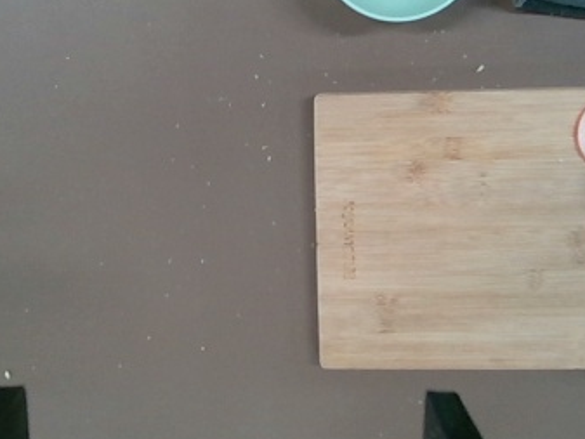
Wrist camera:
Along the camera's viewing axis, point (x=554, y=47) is 523 millimeters out.
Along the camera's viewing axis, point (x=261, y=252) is 586 millimeters out.
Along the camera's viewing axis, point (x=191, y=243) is 587 millimeters out.
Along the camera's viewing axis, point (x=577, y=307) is 569 millimeters out.
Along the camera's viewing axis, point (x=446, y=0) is 465 millimeters out.
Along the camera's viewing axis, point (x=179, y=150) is 564 millimeters out.
